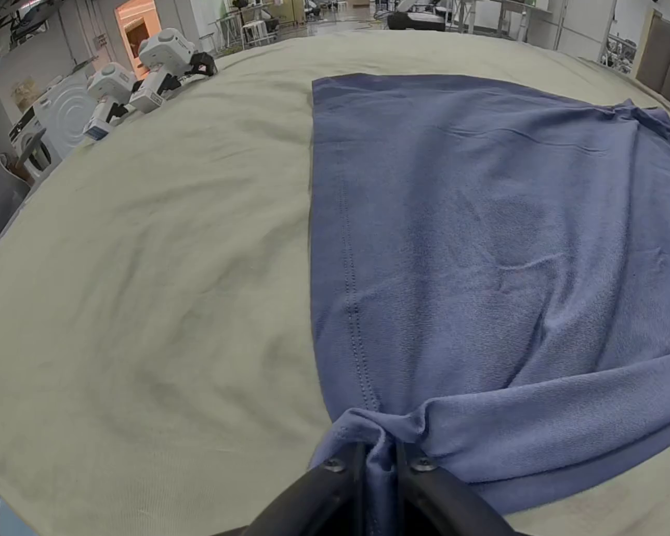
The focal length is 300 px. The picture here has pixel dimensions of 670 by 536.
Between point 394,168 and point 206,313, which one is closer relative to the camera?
point 206,313

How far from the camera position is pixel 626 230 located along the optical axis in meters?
0.136

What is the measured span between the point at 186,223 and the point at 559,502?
27.3cm

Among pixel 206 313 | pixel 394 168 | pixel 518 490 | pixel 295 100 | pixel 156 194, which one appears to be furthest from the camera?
pixel 295 100

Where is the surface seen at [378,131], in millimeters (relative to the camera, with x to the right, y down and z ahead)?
(33, -116, 233)

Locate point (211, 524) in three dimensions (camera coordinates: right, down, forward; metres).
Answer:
(-0.058, 0.103, 0.085)

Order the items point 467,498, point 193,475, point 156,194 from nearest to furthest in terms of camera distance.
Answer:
point 467,498 < point 193,475 < point 156,194

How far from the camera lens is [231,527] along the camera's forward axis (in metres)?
0.084

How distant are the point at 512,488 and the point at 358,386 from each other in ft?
0.261

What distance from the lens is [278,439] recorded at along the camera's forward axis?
10.7 centimetres

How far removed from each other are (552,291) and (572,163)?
153 millimetres

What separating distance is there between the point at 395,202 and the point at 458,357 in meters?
0.100

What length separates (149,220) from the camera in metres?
0.217

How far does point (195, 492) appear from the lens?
0.094 meters

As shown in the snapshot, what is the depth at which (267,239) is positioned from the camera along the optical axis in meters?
0.170

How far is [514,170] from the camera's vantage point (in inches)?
7.26

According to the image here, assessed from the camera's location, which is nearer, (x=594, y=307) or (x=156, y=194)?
(x=594, y=307)

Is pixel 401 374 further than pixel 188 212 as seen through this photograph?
No

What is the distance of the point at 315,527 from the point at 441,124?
0.926ft

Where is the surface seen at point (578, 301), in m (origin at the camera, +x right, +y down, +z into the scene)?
(0.122, 0.012, 0.114)

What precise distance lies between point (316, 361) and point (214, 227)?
117mm

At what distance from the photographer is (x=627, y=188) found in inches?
6.19

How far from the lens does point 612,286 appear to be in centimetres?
11.2
